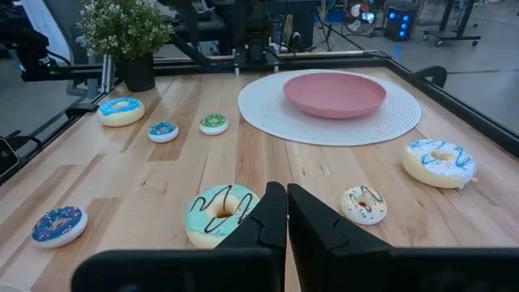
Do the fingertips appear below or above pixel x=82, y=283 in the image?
Above.
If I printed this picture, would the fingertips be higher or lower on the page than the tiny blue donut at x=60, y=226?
Higher.
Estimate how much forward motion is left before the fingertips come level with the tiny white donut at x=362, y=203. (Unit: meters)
0.154 meters.
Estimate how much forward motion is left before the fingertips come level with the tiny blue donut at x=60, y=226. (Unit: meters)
0.128 meters.
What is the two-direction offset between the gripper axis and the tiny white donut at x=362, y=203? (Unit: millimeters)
103 millimeters to the right / 104 millimeters down.
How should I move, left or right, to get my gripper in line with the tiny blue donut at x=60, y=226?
Left.
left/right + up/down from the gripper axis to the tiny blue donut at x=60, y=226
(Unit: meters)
0.218 meters to the left / 0.116 meters down.
